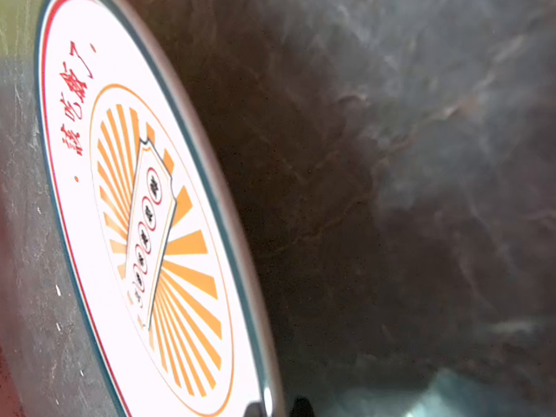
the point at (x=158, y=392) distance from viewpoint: 18.3 centimetres
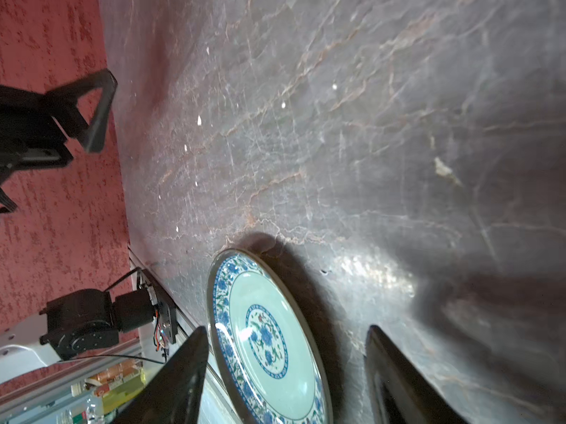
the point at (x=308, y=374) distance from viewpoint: 15.7 centimetres
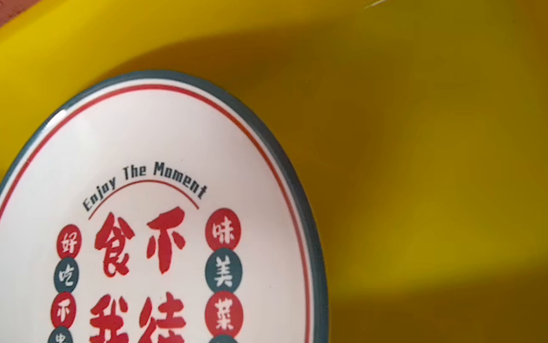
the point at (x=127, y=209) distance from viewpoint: 21.0 centimetres
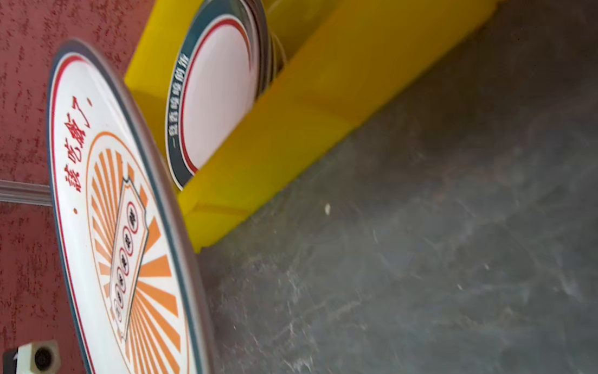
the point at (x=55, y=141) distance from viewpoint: 16.7 centimetres
